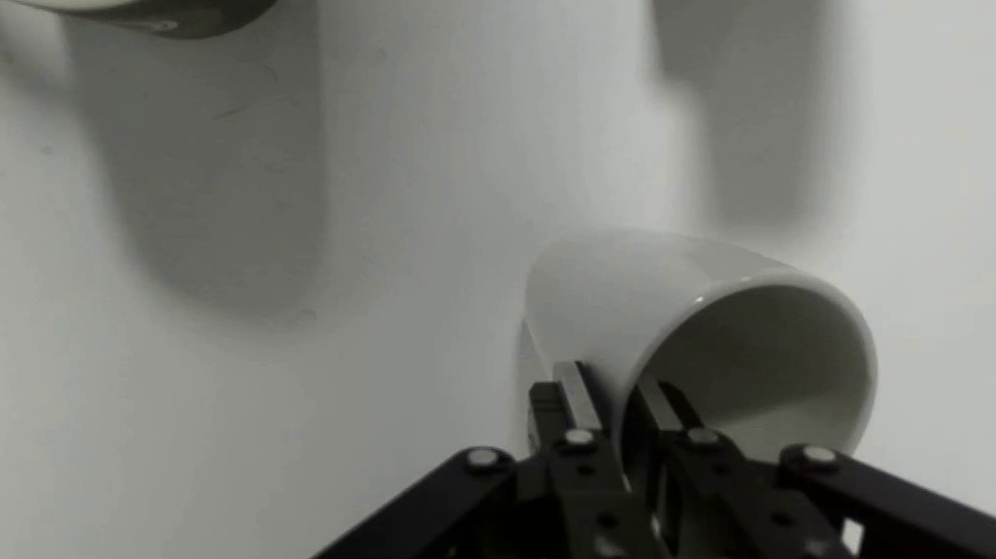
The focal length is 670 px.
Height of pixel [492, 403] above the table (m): 0.00
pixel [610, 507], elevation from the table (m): 0.17
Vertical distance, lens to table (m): 0.25
